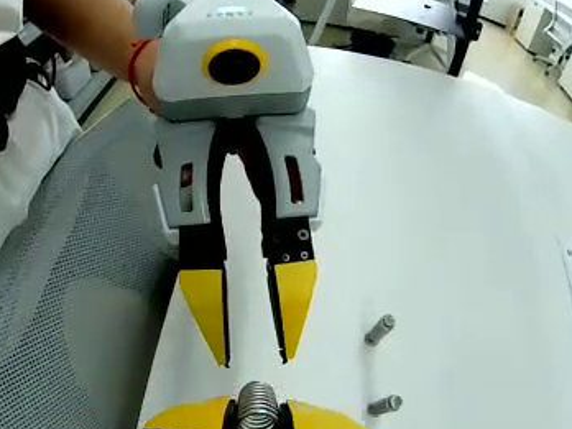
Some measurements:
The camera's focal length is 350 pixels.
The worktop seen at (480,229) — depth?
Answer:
45.4 centimeters.
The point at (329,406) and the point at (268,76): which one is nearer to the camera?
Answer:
The point at (268,76).
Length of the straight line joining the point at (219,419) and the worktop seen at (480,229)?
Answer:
48.0 centimeters.
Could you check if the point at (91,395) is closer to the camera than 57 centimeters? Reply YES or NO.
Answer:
YES.
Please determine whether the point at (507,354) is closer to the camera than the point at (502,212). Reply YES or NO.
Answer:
YES.
